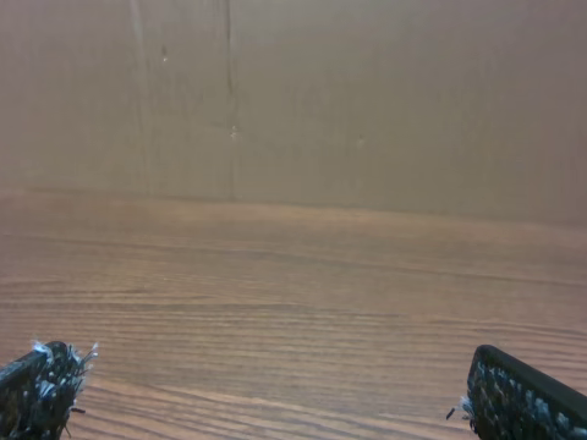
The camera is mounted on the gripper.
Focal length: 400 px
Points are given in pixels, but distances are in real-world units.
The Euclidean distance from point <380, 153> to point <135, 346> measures 41.9cm.
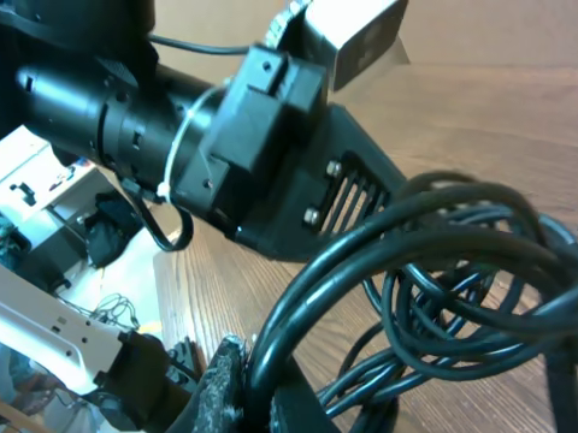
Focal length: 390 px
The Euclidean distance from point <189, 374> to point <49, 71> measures 47.3cm.
